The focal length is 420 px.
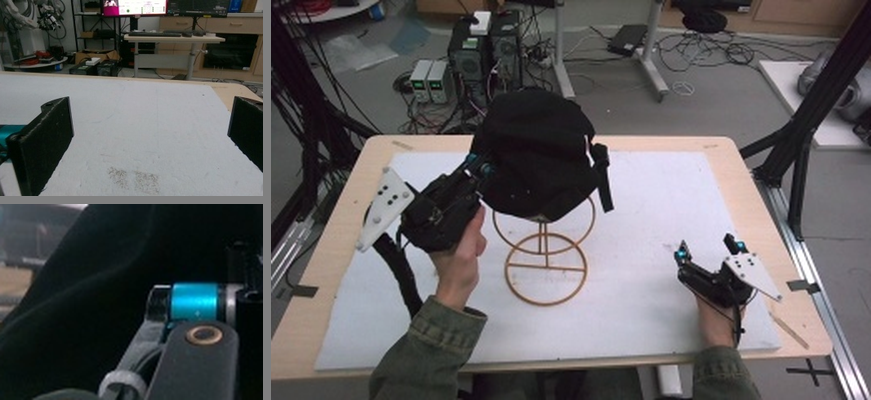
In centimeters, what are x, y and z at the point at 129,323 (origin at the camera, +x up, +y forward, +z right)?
(-0.6, 12.5, 0.0)

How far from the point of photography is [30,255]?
78.91 inches

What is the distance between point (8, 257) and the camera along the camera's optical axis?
6.460 ft

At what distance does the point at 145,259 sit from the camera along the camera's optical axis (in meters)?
0.120

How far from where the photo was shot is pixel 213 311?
0.085 metres

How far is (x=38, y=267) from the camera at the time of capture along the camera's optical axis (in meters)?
2.030

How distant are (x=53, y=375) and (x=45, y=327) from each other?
1.4 cm

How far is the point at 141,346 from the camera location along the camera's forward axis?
0.080 metres

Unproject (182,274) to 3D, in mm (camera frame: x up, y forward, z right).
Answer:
(8, 123, 15)

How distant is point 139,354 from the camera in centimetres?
7.8

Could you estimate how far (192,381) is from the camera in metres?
0.063

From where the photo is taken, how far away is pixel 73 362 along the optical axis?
127mm

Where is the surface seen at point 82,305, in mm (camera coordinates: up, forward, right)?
(-1, 123, -13)
